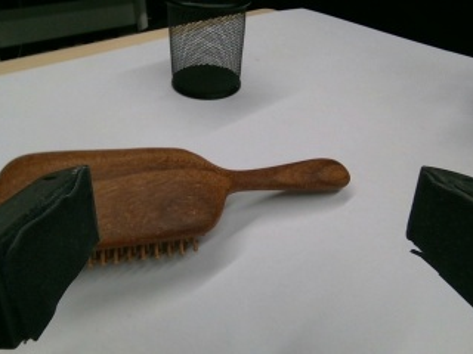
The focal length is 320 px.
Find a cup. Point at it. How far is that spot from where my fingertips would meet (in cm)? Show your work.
Where the fingertips would meet: at (261, 195), depth ≈ 11.2 cm
Cup: at (206, 46), depth ≈ 32.1 cm
Ahead = object depth - fingertip depth = 32.1 - 11.2 = 20.9 cm
Right of the fingertips ≈ -3.5 cm
Down from the fingertips ≈ -13.8 cm
Total distance = √(ahead² + right² + down²) = √(20.9² + (-3.5)² + (-13.8)²) = 25.3 cm
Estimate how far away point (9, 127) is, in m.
0.293
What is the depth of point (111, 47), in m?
0.496
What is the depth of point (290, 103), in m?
0.364
